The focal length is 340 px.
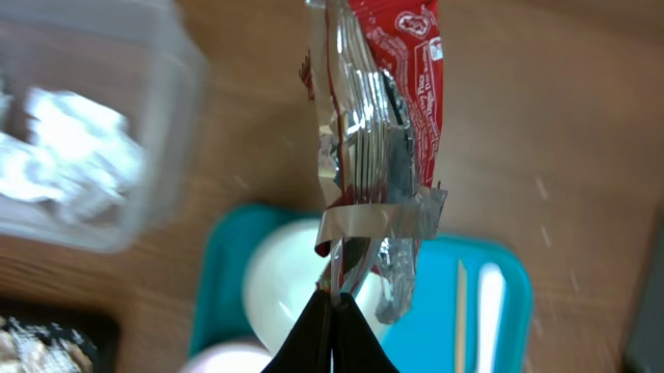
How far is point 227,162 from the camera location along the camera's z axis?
1.060 feet

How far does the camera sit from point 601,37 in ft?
1.051

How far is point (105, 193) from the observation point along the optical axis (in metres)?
0.318

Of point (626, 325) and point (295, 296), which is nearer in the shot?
point (295, 296)

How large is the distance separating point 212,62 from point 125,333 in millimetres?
276

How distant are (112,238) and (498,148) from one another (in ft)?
1.256

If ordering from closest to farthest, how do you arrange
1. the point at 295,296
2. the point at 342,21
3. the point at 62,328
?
1. the point at 342,21
2. the point at 295,296
3. the point at 62,328

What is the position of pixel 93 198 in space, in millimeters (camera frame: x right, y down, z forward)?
(-228, 11, 319)

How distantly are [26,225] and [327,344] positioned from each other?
15.32 inches

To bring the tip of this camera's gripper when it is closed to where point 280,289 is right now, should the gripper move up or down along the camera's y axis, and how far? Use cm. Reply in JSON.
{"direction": "down", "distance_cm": 5.0}

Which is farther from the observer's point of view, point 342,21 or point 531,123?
point 531,123

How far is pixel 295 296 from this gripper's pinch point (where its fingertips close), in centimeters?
19.1

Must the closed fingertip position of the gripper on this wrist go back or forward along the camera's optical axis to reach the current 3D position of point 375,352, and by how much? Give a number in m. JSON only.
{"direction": "back", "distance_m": 0.035}

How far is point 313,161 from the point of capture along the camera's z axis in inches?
12.65

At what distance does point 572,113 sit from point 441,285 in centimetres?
20.9

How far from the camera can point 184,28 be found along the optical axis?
1.052 ft

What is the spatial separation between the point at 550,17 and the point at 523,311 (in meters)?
0.281

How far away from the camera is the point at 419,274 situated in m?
0.323

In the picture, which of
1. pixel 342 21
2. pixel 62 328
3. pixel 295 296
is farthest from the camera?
pixel 62 328

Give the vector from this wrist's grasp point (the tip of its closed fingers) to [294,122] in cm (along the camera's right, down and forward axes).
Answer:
(-3.6, -9.5, 22.7)

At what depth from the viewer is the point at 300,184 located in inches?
12.73

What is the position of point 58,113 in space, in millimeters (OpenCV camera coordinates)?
(-257, -70, 313)

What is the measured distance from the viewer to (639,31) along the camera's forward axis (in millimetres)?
320

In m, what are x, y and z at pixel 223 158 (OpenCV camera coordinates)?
(-0.104, -0.028, 0.323)

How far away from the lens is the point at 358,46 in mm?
90

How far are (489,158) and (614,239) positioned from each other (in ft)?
0.486
